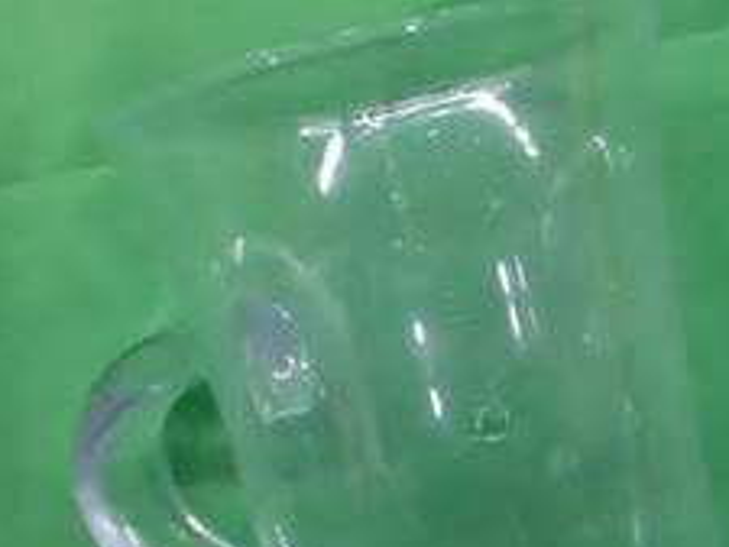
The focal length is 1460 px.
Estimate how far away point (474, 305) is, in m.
0.239
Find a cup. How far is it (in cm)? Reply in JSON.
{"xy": [396, 176], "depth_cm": 23.9}
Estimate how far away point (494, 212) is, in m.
0.240
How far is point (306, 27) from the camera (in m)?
0.274
